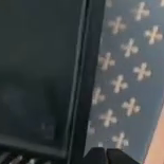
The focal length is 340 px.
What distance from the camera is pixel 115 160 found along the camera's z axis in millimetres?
93

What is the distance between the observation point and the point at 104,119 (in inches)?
6.03

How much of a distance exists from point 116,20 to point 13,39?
0.201 ft

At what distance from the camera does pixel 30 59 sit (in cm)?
18.1

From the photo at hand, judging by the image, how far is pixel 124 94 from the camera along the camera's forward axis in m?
0.15

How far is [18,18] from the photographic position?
0.18 m

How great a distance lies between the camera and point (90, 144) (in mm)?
156

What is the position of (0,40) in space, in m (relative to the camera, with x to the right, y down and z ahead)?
(-0.044, -0.022, 0.184)

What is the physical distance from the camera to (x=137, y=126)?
0.15m

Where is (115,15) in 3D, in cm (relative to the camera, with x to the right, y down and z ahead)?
(1.4, -2.8, 14.9)

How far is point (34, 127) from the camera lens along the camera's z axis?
7.12 inches

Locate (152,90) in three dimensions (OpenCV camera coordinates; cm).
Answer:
(3.0, 0.4, 14.9)

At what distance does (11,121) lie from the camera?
0.18 m
